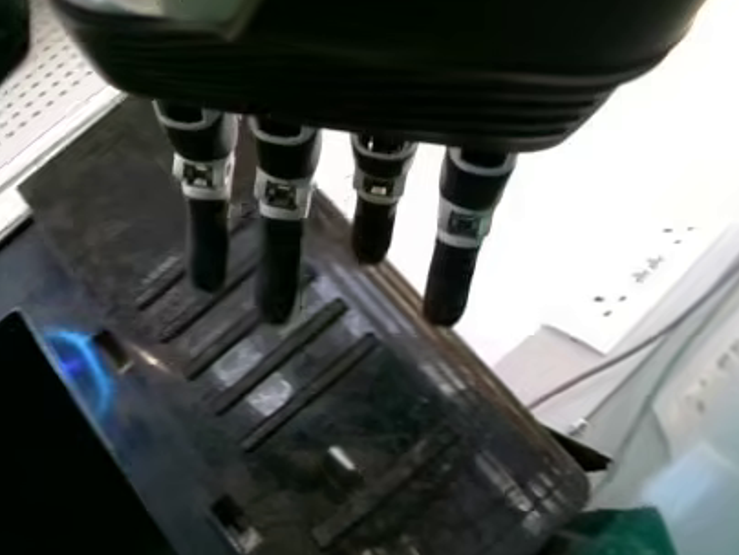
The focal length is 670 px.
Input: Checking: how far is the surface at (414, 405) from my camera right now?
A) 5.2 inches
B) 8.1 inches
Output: B)
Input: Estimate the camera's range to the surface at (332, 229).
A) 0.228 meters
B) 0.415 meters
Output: A)
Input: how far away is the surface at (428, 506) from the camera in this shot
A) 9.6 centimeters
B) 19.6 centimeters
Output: B)
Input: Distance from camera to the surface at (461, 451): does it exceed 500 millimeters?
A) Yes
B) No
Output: B)
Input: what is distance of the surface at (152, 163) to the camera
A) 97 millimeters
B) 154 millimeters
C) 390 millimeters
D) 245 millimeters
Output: D)
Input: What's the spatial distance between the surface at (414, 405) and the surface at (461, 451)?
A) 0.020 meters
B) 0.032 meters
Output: A)
